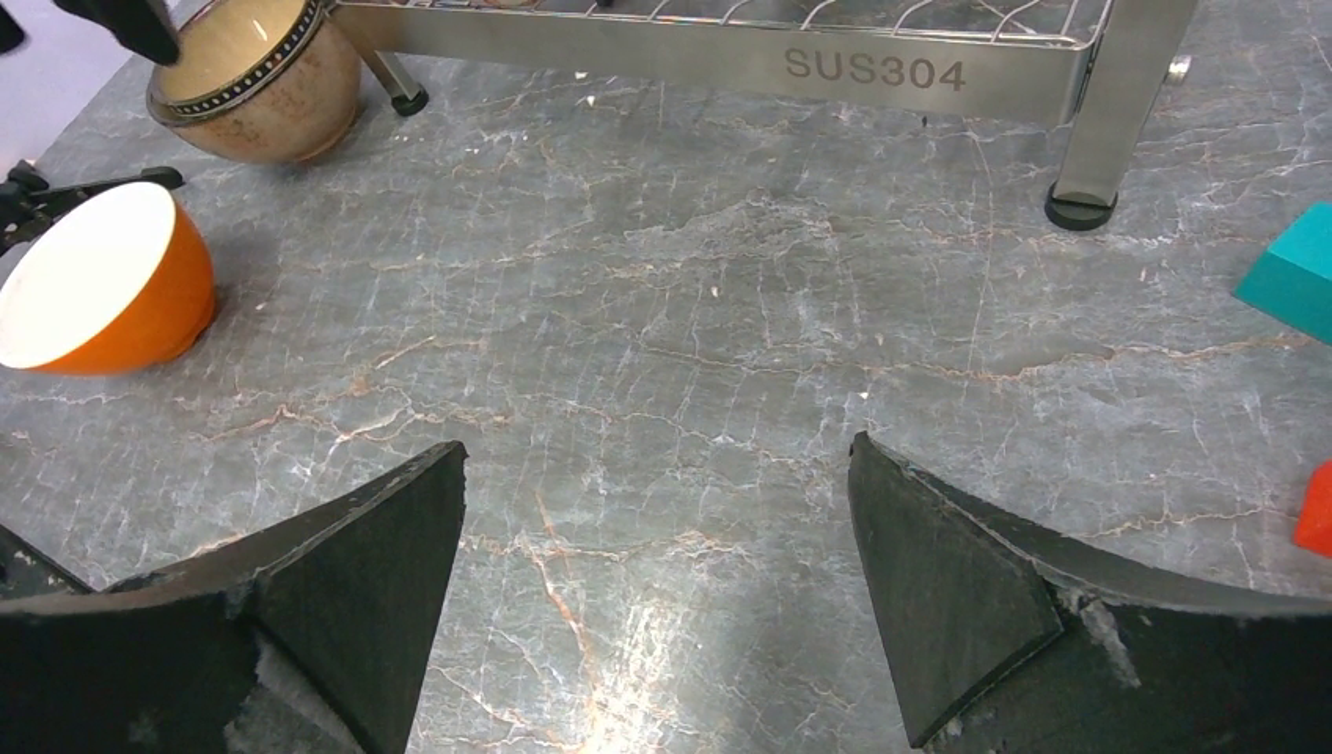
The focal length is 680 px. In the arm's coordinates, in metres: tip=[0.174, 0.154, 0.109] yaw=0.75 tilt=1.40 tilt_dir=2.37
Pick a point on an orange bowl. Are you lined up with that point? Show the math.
Orange bowl: at (140, 283)
Spot straight below the gripper: (750, 564)
Error right in the picture ~ -0.313 m
Error up in the picture ~ 0.163 m
Picture right, in the arm's axes = (cos(yaw), sin(yaw)) = (cos(0.75), sin(0.75)) = (0.732, 0.682)
Picture up, in the arm's axes = (-sin(yaw), cos(yaw)) = (-0.682, 0.732)
Move = error right * picture right + error up * picture up = -0.313 * (0.732, 0.682) + 0.163 * (-0.682, 0.732) = (-0.340, -0.094) m
Target = tip + move = (0.174, 0.154) + (-0.340, -0.094) = (-0.166, 0.060) m
Distance to move = sqrt((-0.340)**2 + (-0.094)**2) = 0.353 m
Lined up (within 0.02 m)? 0.353 >= 0.02, so no
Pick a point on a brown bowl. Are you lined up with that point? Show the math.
Brown bowl: at (252, 98)
Spot straight below the gripper: (750, 564)
Error right in the picture ~ -0.245 m
Error up in the picture ~ 0.254 m
Picture right, in the arm's axes = (cos(yaw), sin(yaw)) = (cos(0.75), sin(0.75)) = (0.732, 0.682)
Picture up, in the arm's axes = (-sin(yaw), cos(yaw)) = (-0.682, 0.732)
Move = error right * picture right + error up * picture up = -0.245 * (0.732, 0.682) + 0.254 * (-0.682, 0.732) = (-0.353, 0.019) m
Target = tip + move = (0.174, 0.154) + (-0.353, 0.019) = (-0.179, 0.173) m
Distance to move = sqrt((-0.353)**2 + 0.019**2) = 0.354 m
Lined up (within 0.02 m)? 0.354 >= 0.02, so no
